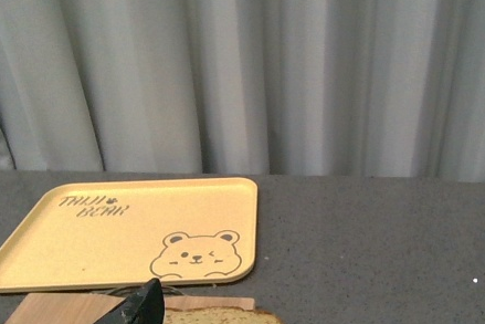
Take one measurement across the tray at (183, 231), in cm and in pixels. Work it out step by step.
Actual size ≈ 31.2 cm
Opposite edges: (8, 239), (256, 228)
Apparent size = √((256 − 8)² + (239 − 228)²) = 248 px
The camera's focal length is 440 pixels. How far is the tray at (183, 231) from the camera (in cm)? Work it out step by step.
Depth = focal length × actual size ÷ apparent size = 440 × 31.2 ÷ 248 = 55.4 cm
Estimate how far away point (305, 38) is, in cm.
63.3
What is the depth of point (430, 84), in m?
0.647
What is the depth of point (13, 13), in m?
0.575
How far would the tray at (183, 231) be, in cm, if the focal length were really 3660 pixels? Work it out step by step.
Depth = focal length × actual size ÷ apparent size = 3660 × 31.2 ÷ 248 = 460.5 cm
